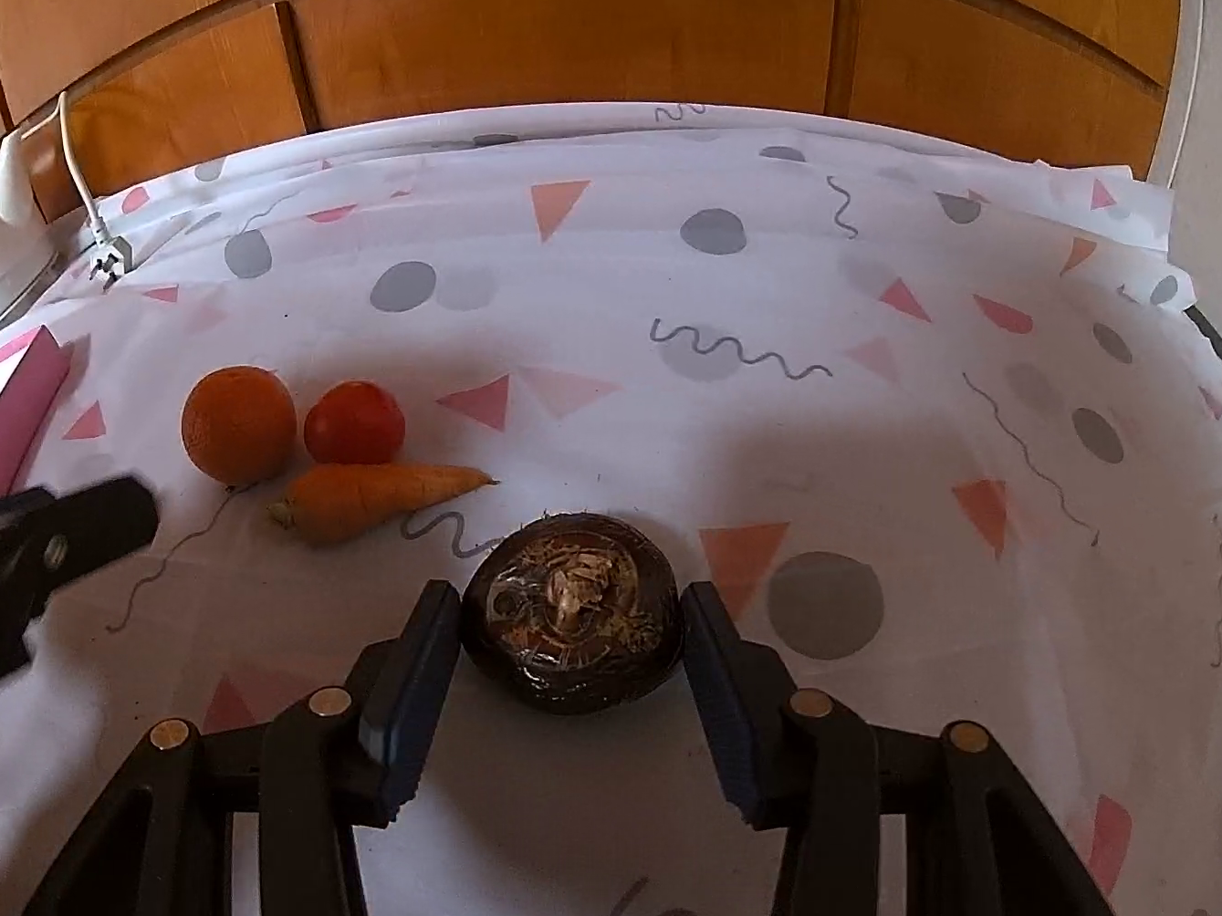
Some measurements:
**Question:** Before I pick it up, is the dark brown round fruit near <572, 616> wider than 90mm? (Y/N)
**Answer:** N

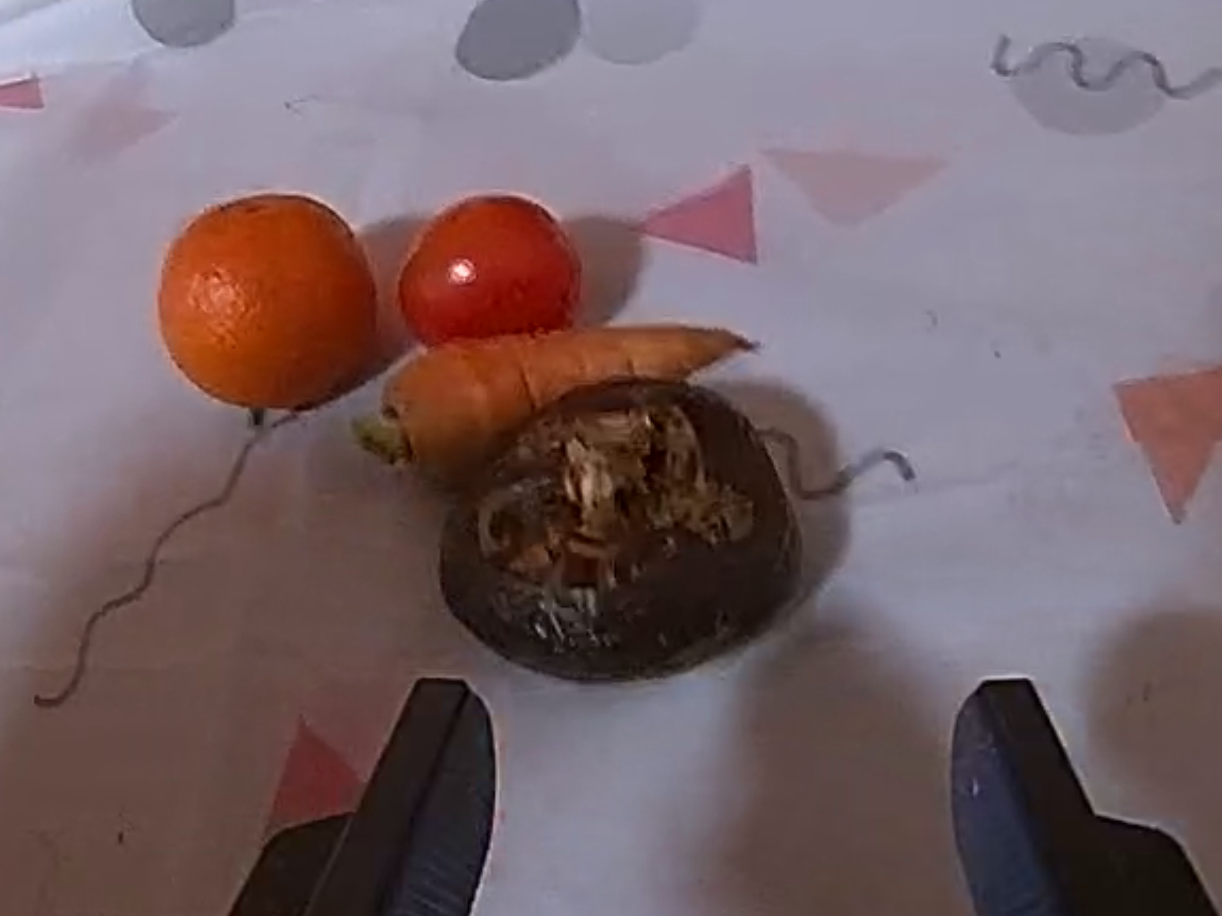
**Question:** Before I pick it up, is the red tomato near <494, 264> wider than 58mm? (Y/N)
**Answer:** N

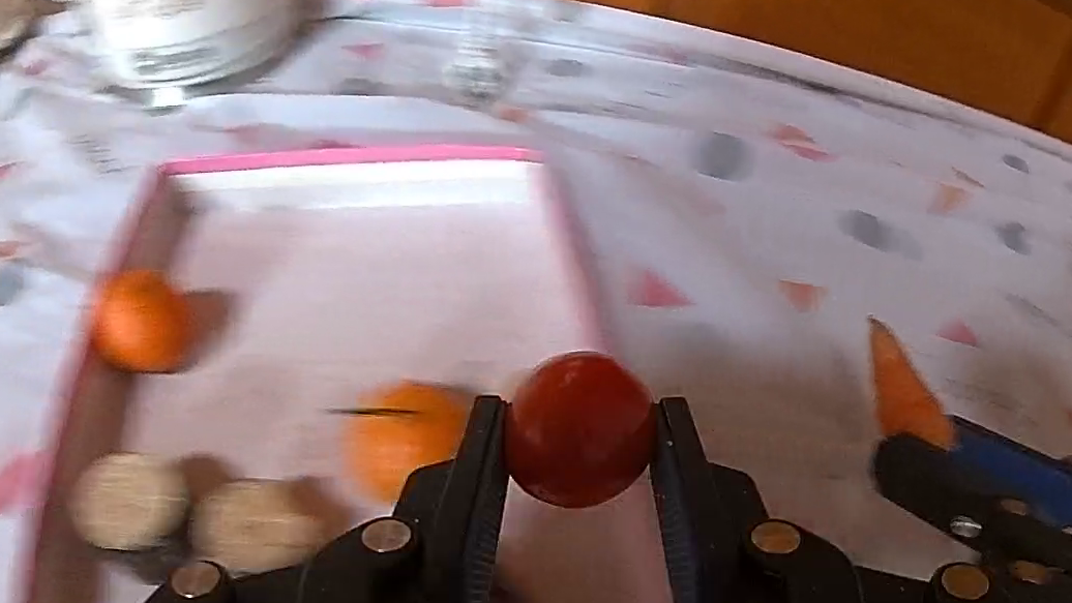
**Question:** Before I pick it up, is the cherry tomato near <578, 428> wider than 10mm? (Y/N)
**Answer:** Y

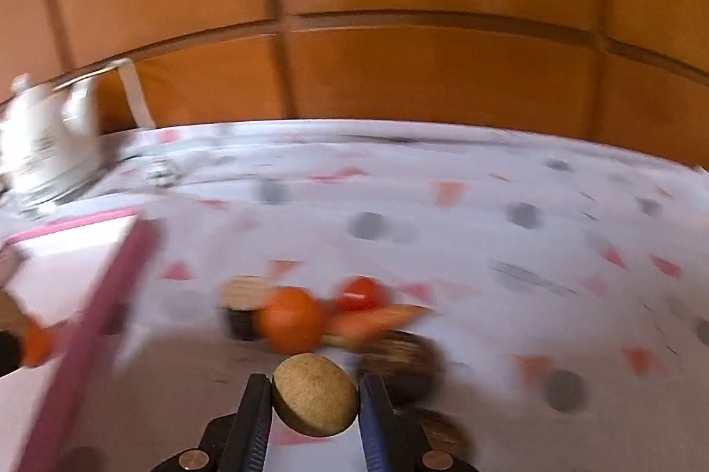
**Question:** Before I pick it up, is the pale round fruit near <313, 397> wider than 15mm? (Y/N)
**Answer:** Y

